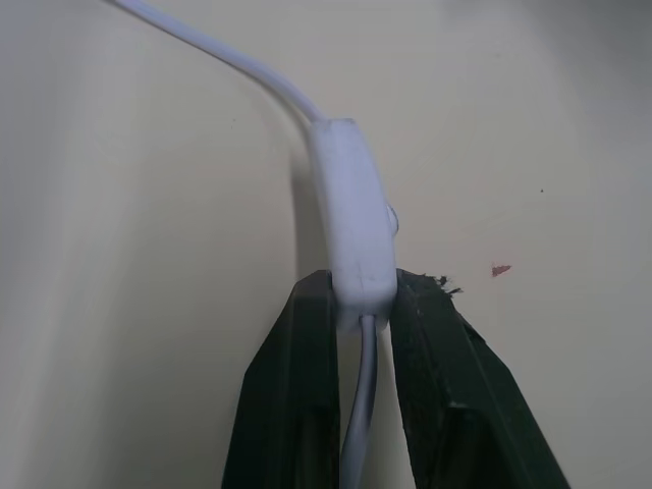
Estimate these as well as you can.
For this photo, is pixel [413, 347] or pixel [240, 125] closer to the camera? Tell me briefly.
Pixel [413, 347] is in front.

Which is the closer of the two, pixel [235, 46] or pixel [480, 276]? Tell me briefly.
Pixel [480, 276] is closer to the camera.

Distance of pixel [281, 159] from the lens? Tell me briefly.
Around 6 in.

